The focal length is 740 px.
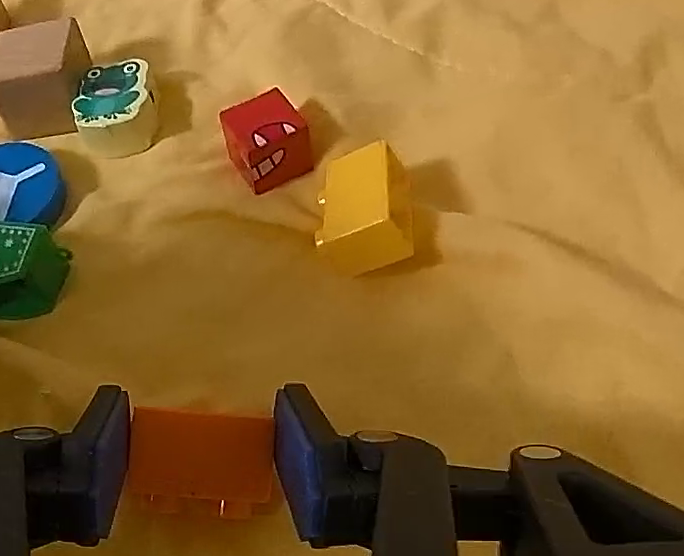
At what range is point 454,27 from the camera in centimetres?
24.6

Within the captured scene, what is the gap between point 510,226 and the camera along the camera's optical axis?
199 mm

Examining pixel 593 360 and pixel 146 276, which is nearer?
pixel 593 360

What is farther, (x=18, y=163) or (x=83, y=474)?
(x=18, y=163)

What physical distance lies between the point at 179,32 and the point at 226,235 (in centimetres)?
9.3

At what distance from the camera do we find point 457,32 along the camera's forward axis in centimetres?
24.5

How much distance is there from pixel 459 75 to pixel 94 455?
17.8 centimetres

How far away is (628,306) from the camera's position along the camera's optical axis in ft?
0.61

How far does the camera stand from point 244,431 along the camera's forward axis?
0.14 metres

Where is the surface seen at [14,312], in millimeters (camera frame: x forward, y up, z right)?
(191, -10, -89)

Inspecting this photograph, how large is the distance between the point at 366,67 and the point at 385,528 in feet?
0.61

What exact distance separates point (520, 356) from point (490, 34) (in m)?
0.12

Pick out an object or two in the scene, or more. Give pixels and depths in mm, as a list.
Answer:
- yellow cloth (561,38): 242 mm
- orange brick (203,458): 136 mm

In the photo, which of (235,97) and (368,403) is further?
(235,97)

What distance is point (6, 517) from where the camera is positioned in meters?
0.07

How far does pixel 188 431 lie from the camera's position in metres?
0.14

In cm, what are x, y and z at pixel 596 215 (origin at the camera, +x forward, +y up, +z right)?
(20.5, 1.7, 7.4)

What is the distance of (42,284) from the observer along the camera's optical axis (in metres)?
0.19
